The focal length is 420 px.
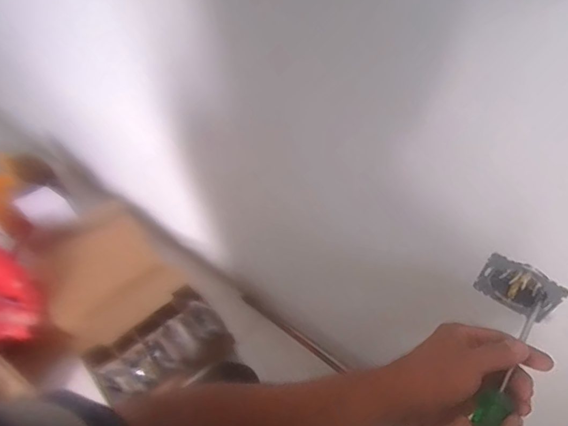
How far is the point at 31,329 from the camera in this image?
83.8 centimetres

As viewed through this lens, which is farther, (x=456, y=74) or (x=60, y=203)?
(x=60, y=203)

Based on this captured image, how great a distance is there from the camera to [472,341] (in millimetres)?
374

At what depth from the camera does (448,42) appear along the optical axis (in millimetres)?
646

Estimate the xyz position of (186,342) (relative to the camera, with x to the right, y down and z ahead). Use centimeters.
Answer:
(-20.9, 27.8, 89.3)

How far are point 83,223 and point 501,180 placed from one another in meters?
0.92

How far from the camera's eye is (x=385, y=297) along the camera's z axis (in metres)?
0.83

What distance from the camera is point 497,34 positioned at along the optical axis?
27.15 inches

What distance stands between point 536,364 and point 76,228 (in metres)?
0.96

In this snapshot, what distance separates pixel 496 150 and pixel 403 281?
0.30 metres

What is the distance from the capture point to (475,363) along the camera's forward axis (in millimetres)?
358

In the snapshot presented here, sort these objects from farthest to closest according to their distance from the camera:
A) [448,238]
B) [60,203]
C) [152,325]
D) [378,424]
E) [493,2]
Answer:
[60,203]
[152,325]
[448,238]
[493,2]
[378,424]

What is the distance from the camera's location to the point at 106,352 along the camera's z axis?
2.797 feet

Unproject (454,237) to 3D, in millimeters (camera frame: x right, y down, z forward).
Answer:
(323, 46, 778)

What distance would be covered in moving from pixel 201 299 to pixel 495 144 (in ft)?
2.16

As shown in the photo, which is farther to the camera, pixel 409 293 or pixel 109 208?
pixel 109 208

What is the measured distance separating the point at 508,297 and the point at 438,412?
15.0cm

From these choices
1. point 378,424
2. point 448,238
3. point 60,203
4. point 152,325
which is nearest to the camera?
point 378,424

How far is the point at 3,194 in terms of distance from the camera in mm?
1107

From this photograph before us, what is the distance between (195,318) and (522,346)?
26.44 inches

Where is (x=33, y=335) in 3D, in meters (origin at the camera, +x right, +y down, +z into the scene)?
(-0.501, 0.245, 0.842)

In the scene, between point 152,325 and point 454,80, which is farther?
point 152,325

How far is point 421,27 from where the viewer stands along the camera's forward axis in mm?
596
